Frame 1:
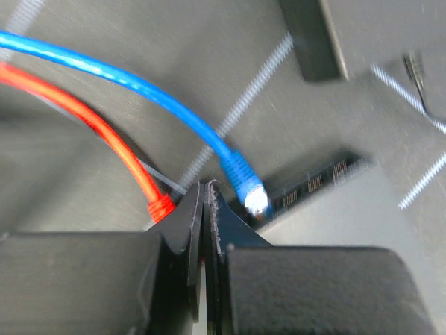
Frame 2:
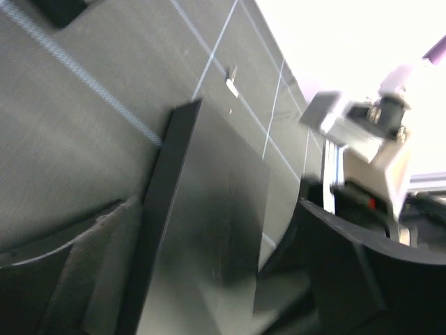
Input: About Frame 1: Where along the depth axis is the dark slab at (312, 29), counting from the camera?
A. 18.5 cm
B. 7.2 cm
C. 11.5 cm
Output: C
